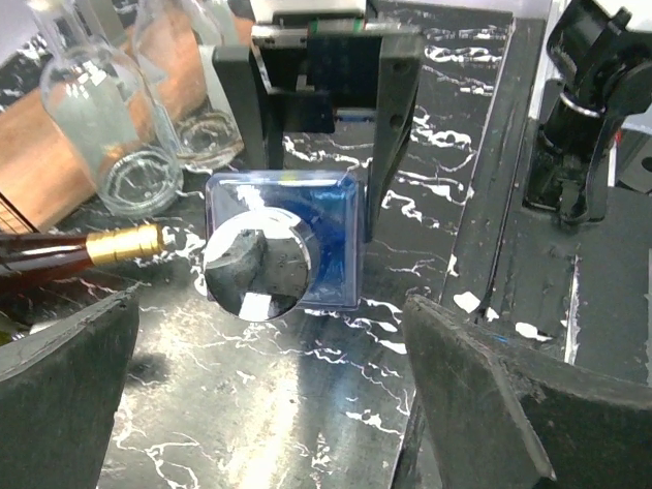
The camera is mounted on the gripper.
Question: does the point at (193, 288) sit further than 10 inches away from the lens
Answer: Yes

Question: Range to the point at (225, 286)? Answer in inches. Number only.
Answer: 5.6

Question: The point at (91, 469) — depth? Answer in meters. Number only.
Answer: 0.107

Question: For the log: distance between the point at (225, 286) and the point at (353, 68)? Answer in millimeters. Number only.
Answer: 164

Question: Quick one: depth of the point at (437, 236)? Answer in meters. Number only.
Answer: 0.441

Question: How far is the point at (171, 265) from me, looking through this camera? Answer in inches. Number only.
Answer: 16.8

